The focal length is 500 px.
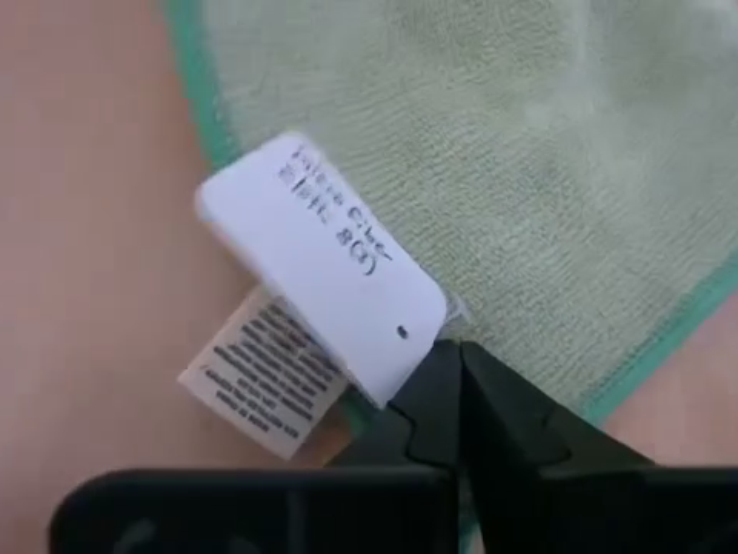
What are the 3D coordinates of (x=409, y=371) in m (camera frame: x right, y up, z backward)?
(0.008, -0.018, -0.096)

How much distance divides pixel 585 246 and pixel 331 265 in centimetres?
6.2

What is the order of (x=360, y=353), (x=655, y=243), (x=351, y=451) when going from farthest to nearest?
(x=655, y=243)
(x=360, y=353)
(x=351, y=451)

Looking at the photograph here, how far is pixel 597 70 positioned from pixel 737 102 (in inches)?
1.68

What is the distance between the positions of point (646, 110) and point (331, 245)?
9.2 cm

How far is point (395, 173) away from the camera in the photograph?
0.118 meters

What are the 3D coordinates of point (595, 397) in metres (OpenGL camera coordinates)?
(0.050, -0.026, -0.104)

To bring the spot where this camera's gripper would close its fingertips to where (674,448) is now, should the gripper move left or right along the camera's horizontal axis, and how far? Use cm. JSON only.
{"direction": "right", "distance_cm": 4.4}

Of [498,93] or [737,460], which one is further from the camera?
[498,93]

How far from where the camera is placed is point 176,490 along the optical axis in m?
0.036

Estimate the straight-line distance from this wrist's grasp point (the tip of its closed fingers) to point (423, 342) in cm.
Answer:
1.5

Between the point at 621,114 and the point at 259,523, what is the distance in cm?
12.8

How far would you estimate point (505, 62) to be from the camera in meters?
0.124

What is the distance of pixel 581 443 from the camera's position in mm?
61

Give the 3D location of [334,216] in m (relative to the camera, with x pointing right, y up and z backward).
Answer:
(-0.006, 0.012, -0.098)

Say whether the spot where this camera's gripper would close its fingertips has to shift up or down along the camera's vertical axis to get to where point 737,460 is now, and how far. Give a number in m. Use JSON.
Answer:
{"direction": "down", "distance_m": 0.020}

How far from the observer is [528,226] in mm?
116

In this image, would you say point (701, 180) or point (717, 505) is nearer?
point (717, 505)

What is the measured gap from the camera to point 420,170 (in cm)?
11.9

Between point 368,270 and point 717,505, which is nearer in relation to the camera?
point 717,505

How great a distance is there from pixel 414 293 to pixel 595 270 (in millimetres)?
46

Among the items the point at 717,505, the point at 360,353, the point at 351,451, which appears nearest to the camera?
the point at 717,505

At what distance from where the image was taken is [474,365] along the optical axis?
9.1 cm

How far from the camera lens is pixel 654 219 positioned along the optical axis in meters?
0.116

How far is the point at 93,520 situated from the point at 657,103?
144 millimetres

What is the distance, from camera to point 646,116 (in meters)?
0.124

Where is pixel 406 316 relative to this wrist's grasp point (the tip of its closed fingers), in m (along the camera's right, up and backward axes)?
(-0.012, 0.012, 0.010)
